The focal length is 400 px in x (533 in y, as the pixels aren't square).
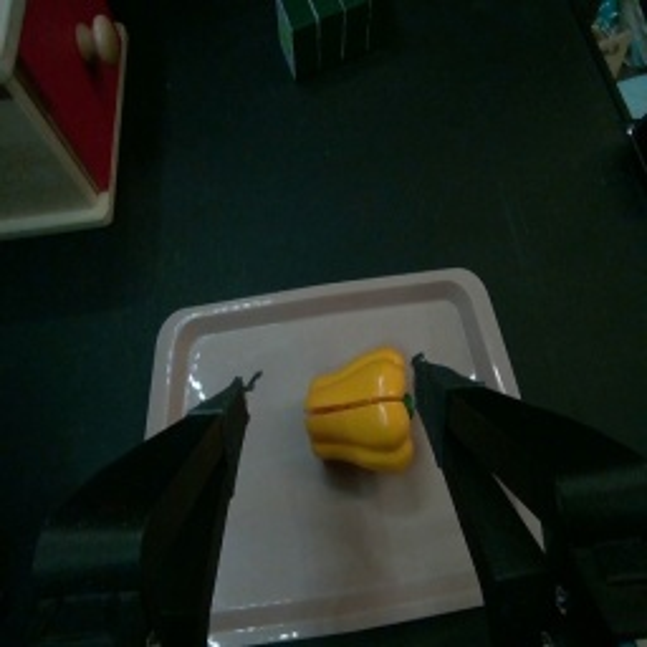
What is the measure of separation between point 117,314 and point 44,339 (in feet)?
0.162

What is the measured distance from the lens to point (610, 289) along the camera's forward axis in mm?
270

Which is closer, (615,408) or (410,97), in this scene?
(615,408)

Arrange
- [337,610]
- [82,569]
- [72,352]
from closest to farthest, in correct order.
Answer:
[82,569]
[337,610]
[72,352]

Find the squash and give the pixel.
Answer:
(362, 415)

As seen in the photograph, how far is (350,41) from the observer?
327mm

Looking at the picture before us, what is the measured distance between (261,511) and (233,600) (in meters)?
0.037

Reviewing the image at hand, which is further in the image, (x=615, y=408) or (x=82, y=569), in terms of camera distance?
(x=615, y=408)

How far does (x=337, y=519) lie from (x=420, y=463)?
2.17 inches

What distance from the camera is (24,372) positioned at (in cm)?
25.6

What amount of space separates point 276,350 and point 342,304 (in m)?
0.048

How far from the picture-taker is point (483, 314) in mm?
252

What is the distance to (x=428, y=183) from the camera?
29.6 centimetres

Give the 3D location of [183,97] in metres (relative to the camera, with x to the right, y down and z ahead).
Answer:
(-0.117, -0.143, 0.326)

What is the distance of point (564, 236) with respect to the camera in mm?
283

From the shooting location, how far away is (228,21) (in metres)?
0.356

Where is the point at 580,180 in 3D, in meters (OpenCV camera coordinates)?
(0.192, -0.082, 0.295)

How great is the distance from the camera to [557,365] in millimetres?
255

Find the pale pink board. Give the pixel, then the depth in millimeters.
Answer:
(228,355), 253 millimeters
